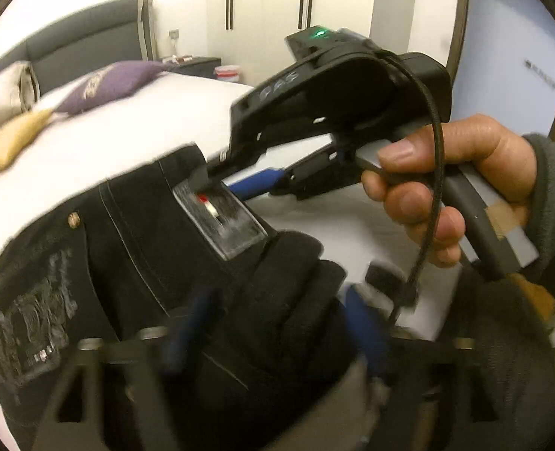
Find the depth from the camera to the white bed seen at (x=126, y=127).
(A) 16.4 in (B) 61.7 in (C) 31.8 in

A

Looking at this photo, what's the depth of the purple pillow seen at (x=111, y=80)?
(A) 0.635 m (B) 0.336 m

A

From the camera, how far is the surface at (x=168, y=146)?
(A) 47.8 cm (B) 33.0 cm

B

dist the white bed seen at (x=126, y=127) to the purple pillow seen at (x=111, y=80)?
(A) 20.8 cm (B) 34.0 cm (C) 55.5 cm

C

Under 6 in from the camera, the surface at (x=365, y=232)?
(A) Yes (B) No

B

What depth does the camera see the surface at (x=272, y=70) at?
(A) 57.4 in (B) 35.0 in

A

